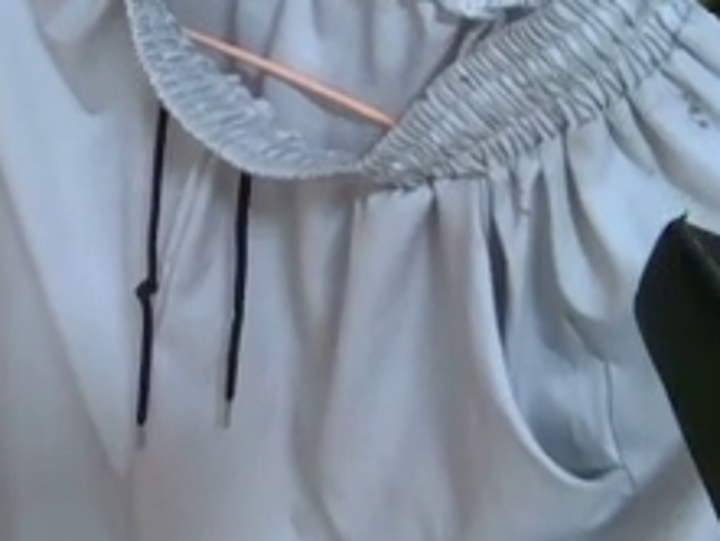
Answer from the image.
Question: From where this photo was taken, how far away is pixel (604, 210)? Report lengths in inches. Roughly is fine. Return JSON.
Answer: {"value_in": 14}

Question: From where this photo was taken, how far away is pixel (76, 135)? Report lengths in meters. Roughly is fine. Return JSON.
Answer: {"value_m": 0.51}

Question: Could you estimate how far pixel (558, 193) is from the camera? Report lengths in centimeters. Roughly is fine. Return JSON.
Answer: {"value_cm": 37}

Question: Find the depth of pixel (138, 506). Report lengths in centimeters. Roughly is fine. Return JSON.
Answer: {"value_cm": 61}

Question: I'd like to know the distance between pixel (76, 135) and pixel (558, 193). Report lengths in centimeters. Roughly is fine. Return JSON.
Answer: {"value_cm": 25}

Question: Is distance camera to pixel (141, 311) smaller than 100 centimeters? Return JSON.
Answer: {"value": true}

